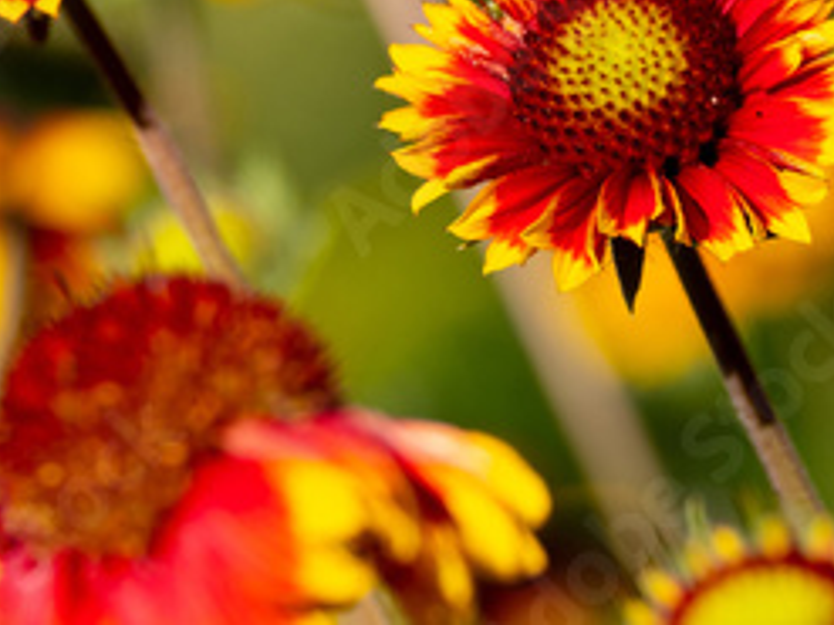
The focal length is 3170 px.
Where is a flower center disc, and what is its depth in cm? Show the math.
Position in the image: (140, 407)
Edges: (1, 498), (285, 315)
Span in pixels = √((285 - 1)² + (498 - 315)²) = 338 px
Physical span ≈ 3.5 cm
Distance = focal length · physical span / span in pixels = 3170 · 3.5 / 338 = 32.8 cm
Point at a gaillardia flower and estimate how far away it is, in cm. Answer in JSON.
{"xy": [633, 72], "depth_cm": 34.2}
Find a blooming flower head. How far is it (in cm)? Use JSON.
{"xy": [221, 481], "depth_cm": 32.3}
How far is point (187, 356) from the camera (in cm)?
32.8
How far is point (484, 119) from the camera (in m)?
0.35
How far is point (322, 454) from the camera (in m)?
0.32
